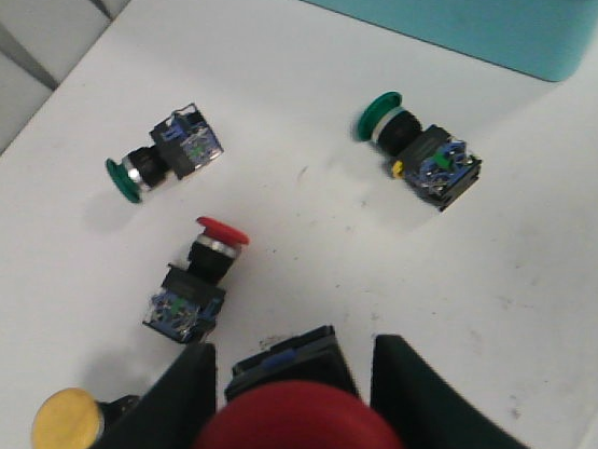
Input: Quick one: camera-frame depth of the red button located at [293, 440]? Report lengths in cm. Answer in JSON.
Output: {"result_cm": 7.8}
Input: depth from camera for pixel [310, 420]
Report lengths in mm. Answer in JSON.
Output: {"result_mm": 80}
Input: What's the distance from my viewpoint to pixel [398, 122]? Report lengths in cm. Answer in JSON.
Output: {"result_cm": 33.3}
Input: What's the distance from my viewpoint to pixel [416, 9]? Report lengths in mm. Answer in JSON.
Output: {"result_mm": 350}
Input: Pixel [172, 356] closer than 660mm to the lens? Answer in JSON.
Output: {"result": true}
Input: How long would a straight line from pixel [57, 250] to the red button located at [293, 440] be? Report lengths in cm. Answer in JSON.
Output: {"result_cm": 36.0}
